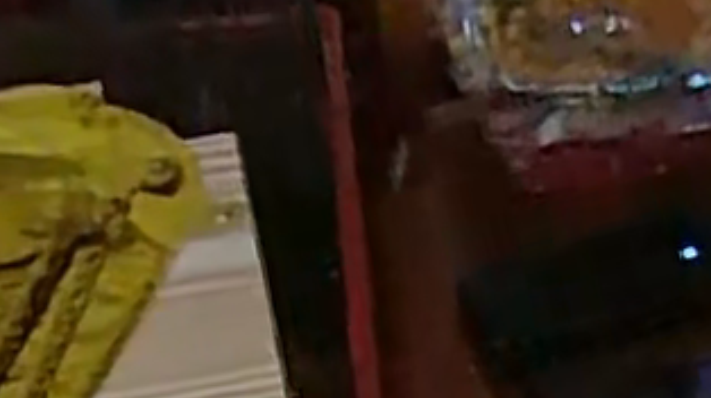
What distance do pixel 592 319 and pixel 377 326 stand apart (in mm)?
137

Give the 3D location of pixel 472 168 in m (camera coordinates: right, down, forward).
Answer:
(0.071, -0.019, 0.915)

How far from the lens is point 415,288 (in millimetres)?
937

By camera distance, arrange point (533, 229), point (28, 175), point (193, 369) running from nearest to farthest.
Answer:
1. point (193, 369)
2. point (28, 175)
3. point (533, 229)

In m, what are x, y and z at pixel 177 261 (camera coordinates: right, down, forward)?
(-0.054, 0.019, 0.464)

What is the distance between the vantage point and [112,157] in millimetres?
503

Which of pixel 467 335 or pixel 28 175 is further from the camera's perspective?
pixel 467 335

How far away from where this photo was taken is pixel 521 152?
0.914 m

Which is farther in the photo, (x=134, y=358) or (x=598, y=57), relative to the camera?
(x=598, y=57)

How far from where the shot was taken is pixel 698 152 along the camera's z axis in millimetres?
929

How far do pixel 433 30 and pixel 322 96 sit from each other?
0.088 meters

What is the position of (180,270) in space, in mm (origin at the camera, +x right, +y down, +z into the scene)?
(-53, 22, 461)

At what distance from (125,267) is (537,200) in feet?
1.627

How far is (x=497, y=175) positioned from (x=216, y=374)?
51.0 cm

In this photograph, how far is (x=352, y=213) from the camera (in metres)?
0.946

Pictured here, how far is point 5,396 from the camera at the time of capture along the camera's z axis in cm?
43.0

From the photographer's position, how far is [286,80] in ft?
3.156

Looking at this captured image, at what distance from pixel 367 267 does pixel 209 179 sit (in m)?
0.465

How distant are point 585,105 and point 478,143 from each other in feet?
0.229

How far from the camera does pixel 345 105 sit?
3.135 ft

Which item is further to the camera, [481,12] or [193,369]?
[481,12]

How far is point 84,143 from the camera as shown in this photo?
51.0cm

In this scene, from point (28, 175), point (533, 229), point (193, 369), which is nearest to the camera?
point (193, 369)
